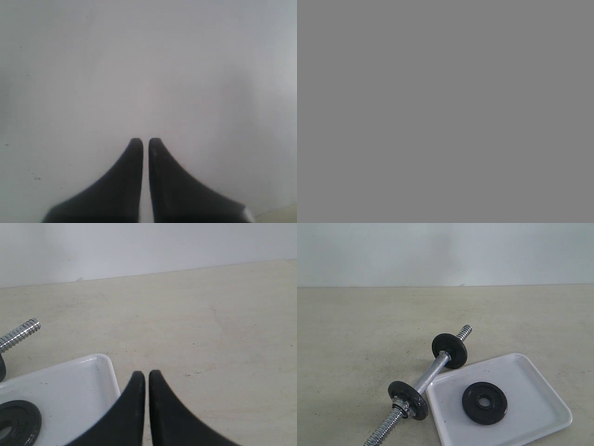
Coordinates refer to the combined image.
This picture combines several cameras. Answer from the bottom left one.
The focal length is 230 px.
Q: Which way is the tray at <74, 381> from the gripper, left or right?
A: Left
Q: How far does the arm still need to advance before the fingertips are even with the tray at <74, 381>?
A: 0.208 meters
